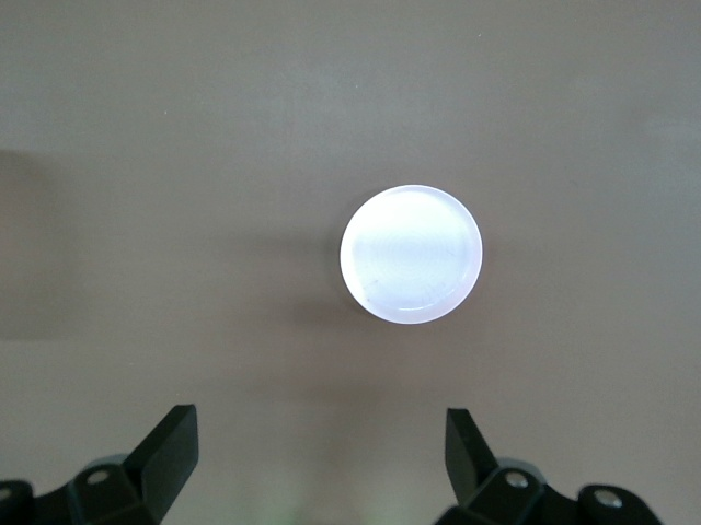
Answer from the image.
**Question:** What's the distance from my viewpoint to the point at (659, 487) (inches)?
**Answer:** 25.5 in

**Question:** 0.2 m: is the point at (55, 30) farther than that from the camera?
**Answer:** Yes

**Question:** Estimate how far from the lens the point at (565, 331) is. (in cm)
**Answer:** 59.6 cm

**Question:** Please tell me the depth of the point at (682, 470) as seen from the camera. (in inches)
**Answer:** 25.3 in

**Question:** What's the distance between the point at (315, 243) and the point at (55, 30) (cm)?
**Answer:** 40.6 cm

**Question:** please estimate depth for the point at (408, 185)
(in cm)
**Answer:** 55.1 cm

